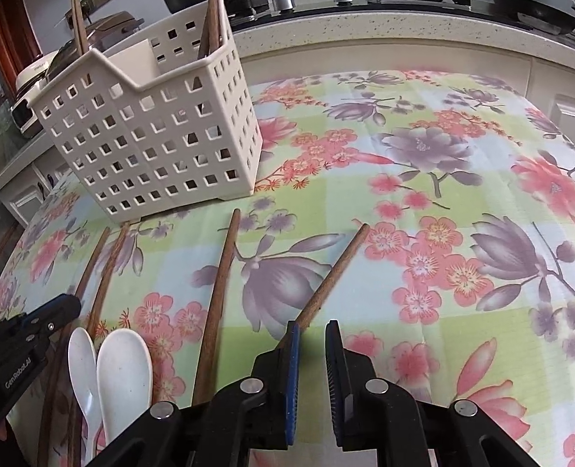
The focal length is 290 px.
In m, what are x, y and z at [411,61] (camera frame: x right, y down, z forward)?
(0.177, -0.263, 0.345)

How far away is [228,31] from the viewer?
0.549 feet

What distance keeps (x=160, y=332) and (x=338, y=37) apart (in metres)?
0.40

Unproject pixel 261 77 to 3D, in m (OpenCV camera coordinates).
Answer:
(-0.043, -0.244, 0.401)

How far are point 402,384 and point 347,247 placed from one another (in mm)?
83

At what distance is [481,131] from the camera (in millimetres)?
221

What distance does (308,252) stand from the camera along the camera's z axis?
0.17 meters

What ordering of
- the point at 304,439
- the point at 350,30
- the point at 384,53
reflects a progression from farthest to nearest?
the point at 384,53, the point at 350,30, the point at 304,439

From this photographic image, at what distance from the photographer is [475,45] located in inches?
11.59

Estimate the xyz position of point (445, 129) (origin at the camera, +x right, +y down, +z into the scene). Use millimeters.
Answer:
(146, -102, 230)

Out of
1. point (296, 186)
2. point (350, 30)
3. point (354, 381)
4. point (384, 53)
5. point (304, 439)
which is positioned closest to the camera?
point (354, 381)

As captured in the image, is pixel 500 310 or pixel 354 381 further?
pixel 500 310

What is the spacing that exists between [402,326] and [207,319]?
4.09 inches

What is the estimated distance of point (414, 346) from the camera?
117 millimetres

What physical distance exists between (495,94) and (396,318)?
355 millimetres

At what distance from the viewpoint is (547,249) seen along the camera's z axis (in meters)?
0.13

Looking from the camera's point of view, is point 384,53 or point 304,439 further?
point 384,53

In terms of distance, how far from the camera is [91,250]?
0.23 meters

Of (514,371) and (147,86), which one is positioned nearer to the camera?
(514,371)

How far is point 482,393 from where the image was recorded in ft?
0.30

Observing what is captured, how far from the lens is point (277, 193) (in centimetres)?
21.2

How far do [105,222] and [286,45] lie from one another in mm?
324

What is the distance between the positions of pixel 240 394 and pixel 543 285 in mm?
167
